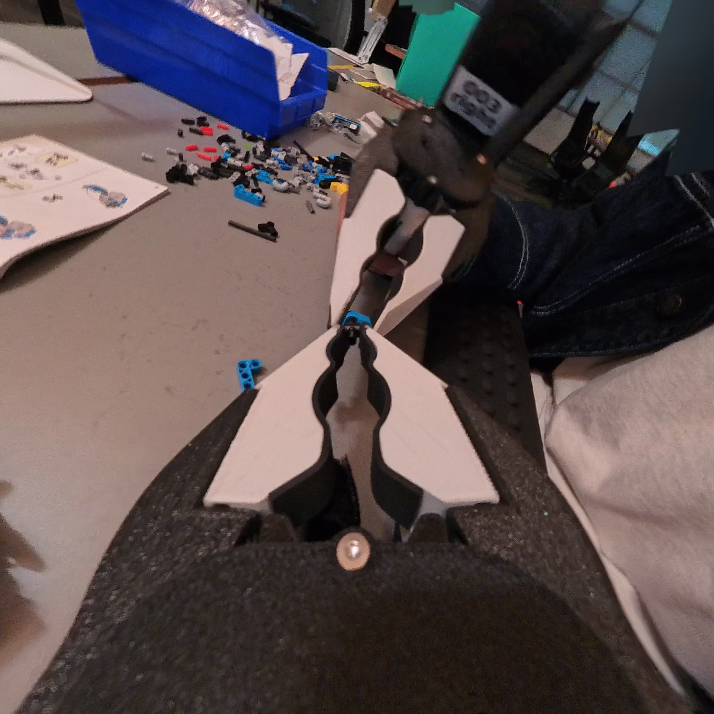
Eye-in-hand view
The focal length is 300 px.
Question: depth from camera for the point at (147, 436)
Answer: 0.160 metres

Question: farther from camera: the point at (239, 341) or the point at (512, 704)?
Answer: the point at (239, 341)

Question: How far apart are the point at (49, 67) and the point at (33, 89) in real space, point to point?
Answer: 0.080 metres

